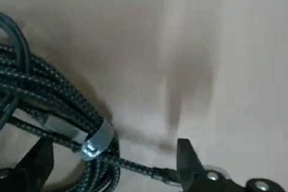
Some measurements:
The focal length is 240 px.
Q: Quick one: is the grey strap at x=97, y=141 leftward of the tool tip?
A: Yes
Q: What distance is the grey strap at x=97, y=141 from the camera at? Use inches. Round it.
A: 6 inches
